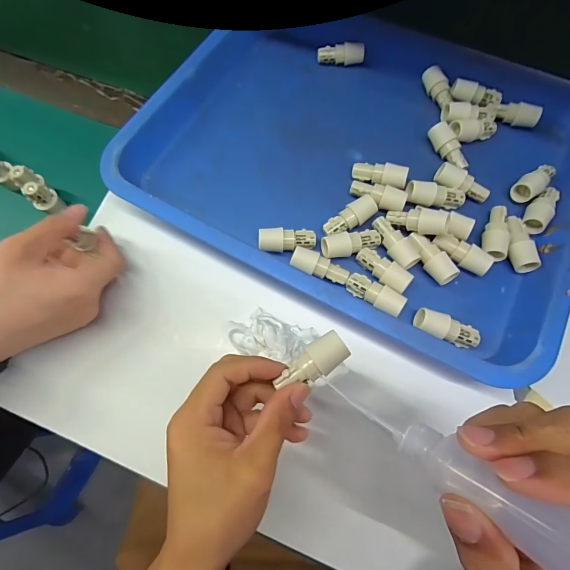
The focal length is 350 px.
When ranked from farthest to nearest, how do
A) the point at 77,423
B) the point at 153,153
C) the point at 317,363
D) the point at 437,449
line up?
the point at 153,153 > the point at 77,423 > the point at 317,363 > the point at 437,449

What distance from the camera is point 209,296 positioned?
34.7cm

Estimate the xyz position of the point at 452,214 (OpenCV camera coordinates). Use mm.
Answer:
(155, -65, 320)

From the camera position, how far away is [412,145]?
0.37m

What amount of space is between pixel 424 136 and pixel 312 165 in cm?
12.4

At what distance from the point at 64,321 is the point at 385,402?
0.29 meters

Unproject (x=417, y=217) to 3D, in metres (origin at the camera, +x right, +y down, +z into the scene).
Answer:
(0.120, -0.061, 0.312)

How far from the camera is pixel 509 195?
1.144 ft

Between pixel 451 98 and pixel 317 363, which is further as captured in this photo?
pixel 451 98

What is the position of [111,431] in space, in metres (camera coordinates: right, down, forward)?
(-0.157, 0.132, 0.313)

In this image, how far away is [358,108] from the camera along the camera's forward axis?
1.293 feet

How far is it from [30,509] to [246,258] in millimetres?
933

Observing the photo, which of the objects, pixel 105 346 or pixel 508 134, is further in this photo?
pixel 508 134

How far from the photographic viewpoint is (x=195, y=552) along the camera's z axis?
0.18m

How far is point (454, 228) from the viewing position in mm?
318

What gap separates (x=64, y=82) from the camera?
0.42 metres

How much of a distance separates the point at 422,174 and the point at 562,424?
0.913 ft

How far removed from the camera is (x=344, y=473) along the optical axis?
286 mm

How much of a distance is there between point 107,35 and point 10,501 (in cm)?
98.6

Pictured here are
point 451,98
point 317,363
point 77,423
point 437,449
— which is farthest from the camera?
point 451,98

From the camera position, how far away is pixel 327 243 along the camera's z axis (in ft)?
1.03

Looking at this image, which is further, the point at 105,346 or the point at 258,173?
the point at 258,173

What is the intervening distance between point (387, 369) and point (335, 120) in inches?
10.91
